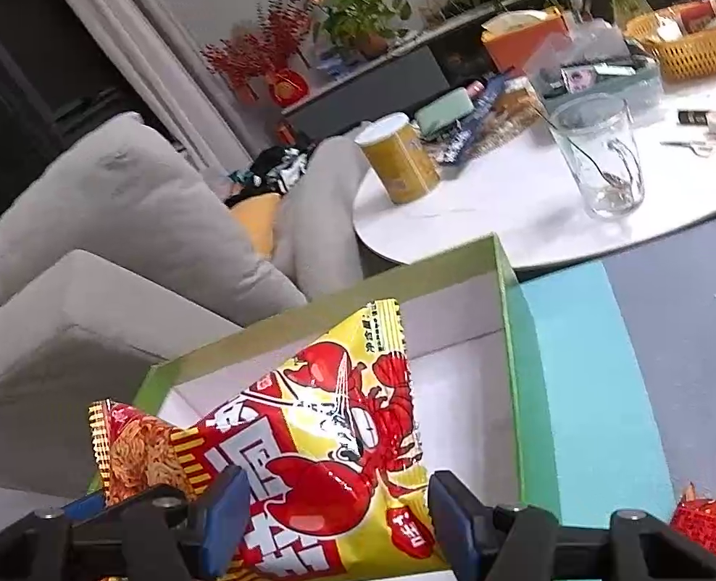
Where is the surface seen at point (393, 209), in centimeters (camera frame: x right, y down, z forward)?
(5.3, -12.2, 79.7)

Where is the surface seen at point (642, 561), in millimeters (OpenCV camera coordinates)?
(44, 40, 66)

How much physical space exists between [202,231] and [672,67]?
0.671 meters

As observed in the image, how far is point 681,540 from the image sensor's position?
0.071 m

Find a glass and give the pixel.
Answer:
(606,159)

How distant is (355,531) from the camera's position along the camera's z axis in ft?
0.422

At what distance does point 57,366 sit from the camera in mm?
376

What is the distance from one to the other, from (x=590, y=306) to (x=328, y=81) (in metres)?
2.085

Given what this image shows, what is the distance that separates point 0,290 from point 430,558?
19.26 inches

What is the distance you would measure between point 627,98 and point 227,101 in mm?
1875

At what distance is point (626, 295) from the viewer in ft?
0.952

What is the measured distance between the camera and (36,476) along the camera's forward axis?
1.981 ft

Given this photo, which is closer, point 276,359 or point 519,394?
point 519,394

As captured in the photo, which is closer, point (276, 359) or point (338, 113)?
point (276, 359)

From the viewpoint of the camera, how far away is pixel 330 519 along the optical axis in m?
0.131

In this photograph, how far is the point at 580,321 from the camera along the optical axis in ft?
0.966

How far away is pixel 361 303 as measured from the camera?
0.326 metres

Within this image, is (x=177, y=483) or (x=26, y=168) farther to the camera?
(x=26, y=168)
